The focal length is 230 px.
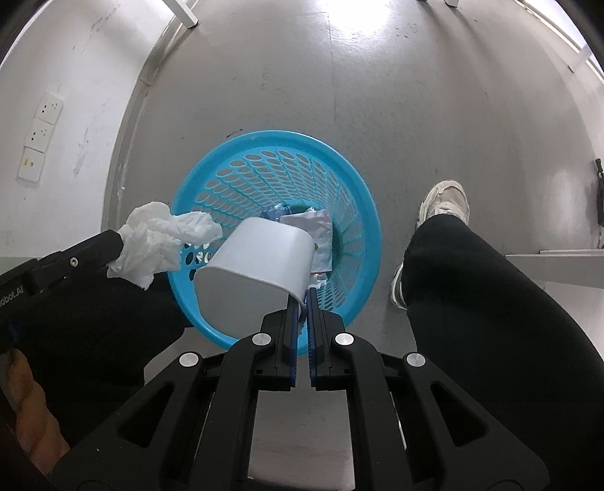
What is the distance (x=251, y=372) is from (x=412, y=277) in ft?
0.935

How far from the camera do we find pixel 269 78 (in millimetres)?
530

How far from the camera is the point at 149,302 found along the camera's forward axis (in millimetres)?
282

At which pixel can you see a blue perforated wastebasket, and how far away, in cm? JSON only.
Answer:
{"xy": [351, 178], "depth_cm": 22.9}

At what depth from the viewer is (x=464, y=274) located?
18.0cm

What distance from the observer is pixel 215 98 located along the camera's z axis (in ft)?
1.838

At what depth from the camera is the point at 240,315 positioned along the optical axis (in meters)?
0.119

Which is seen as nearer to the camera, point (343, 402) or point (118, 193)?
point (343, 402)

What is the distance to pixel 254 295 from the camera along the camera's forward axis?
10.7 centimetres

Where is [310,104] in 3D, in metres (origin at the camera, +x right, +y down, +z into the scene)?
(0.025, -0.337, 0.503)

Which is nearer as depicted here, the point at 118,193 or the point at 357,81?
the point at 357,81

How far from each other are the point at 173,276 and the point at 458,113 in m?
0.705

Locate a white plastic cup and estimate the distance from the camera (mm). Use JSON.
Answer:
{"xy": [257, 264], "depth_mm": 108}

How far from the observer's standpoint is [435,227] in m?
0.281

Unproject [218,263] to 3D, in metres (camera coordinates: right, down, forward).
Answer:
(-0.040, 0.011, 0.106)

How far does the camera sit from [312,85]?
19.88 inches

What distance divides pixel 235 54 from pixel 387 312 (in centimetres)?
87.1

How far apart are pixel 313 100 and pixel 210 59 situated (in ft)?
1.514

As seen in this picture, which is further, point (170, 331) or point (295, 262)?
point (170, 331)

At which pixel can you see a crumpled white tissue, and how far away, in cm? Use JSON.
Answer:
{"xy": [159, 242], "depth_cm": 12.9}
